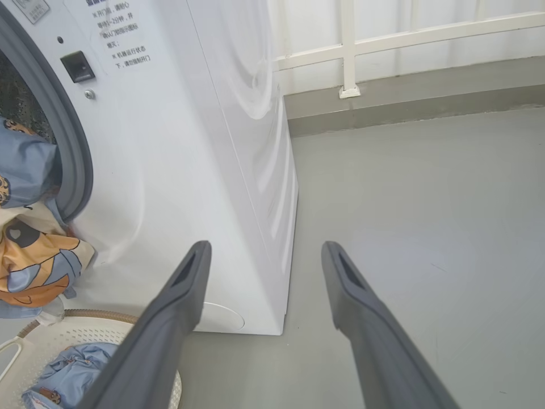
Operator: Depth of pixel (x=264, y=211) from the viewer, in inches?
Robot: I'd say 15.2 in.
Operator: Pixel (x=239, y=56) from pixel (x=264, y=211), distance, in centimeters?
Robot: That's roughly 19.3 cm.
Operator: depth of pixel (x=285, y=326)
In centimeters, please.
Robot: About 47.7 cm.
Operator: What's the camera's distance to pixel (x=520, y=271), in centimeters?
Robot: About 47.0 cm.
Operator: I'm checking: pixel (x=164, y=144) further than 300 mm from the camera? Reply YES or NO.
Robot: NO
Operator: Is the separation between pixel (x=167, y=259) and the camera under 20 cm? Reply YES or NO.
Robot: NO
